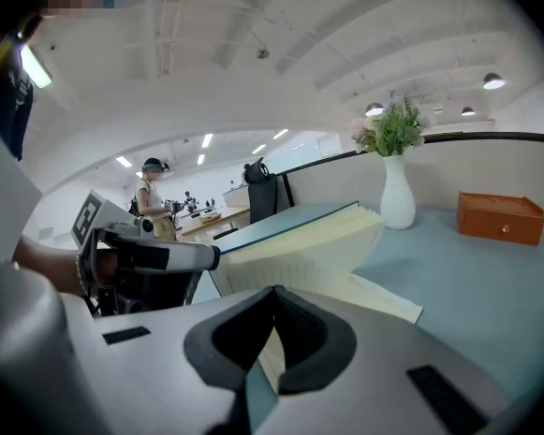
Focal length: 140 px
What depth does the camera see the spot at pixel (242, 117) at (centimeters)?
Roughly 237.2cm.
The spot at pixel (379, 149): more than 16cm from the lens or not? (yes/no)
yes
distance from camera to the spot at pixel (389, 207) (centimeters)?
Around 32.4cm.
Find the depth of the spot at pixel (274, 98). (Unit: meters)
Depth: 2.611m.
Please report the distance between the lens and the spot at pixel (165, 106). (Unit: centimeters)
That's 165.9cm.
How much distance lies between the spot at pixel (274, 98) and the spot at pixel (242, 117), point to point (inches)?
About 39.1in, straight-line.
